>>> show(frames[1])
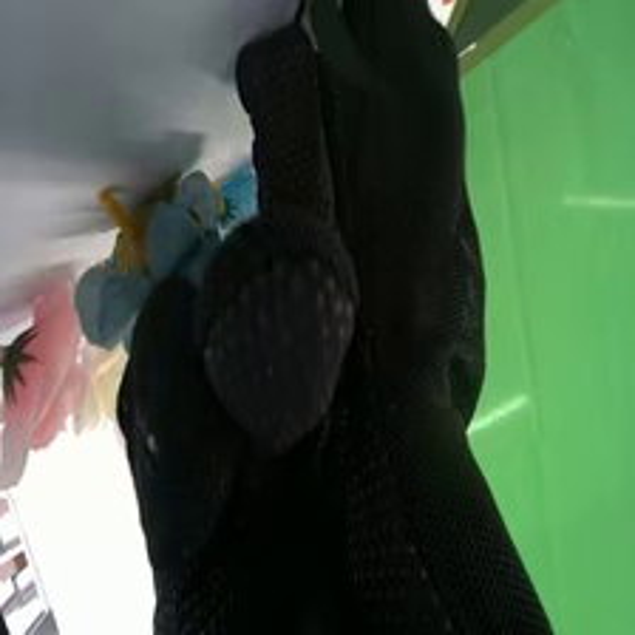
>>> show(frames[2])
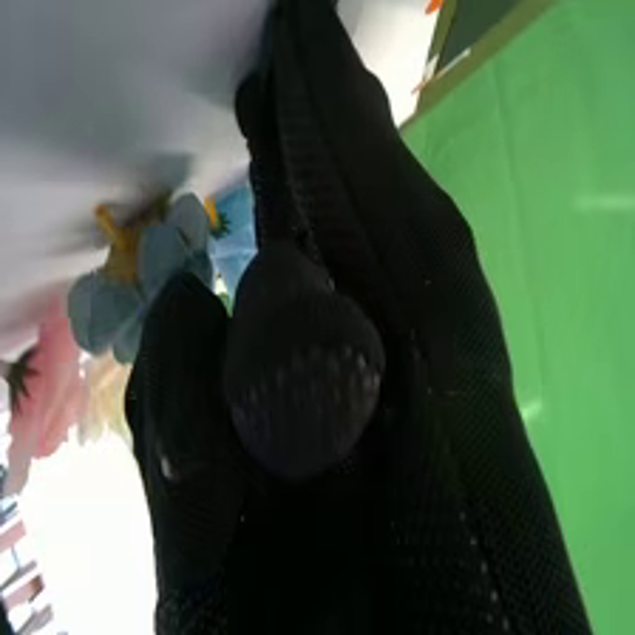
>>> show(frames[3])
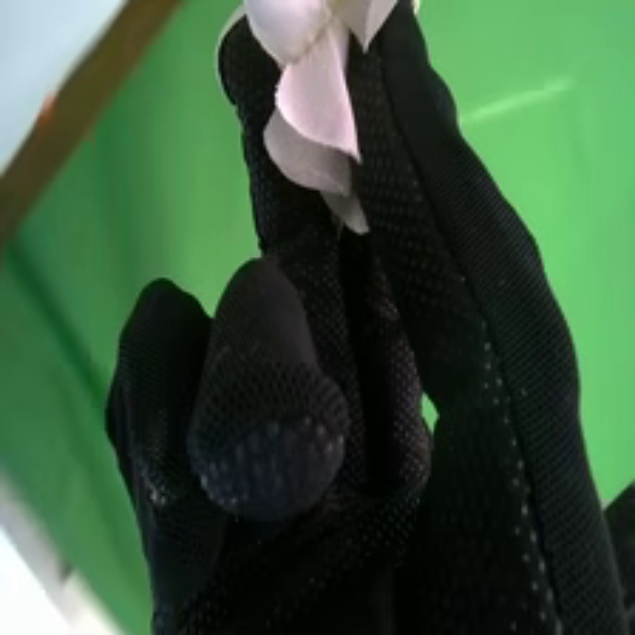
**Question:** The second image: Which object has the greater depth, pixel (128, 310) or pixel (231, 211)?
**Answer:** pixel (231, 211)

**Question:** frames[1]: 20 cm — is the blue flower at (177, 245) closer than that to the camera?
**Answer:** yes

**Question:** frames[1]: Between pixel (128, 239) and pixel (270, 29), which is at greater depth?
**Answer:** pixel (128, 239)

